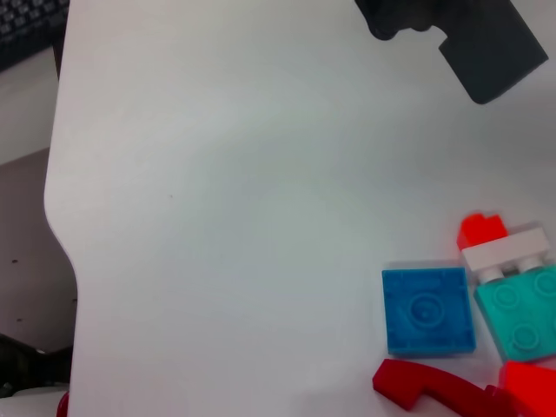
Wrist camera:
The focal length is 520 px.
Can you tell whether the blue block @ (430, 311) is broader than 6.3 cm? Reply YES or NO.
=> NO
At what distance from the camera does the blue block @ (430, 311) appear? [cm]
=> 20.3 cm
